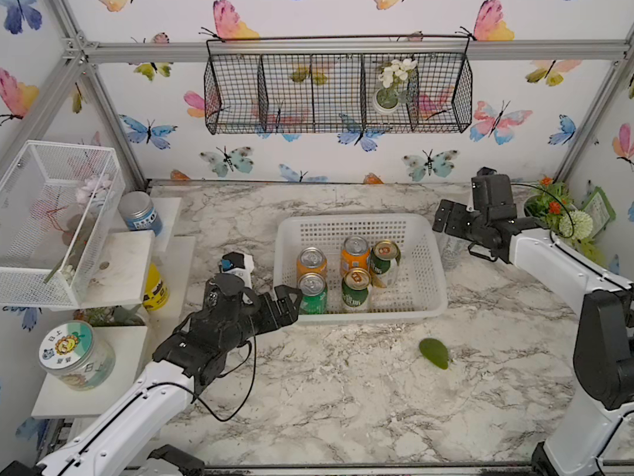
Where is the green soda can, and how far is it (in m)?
(312, 296), 0.880 m
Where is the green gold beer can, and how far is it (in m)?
(356, 281), 0.893 m
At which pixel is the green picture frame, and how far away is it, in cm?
(602, 212), 109.1 cm
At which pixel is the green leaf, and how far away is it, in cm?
(433, 350), 91.9 cm
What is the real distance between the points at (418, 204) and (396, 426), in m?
0.571
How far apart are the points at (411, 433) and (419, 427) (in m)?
0.020
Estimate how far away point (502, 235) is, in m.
0.695
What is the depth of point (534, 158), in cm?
120.7
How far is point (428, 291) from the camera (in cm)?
94.5
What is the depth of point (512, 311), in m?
0.987
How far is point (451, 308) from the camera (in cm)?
99.3
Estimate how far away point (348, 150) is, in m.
1.175
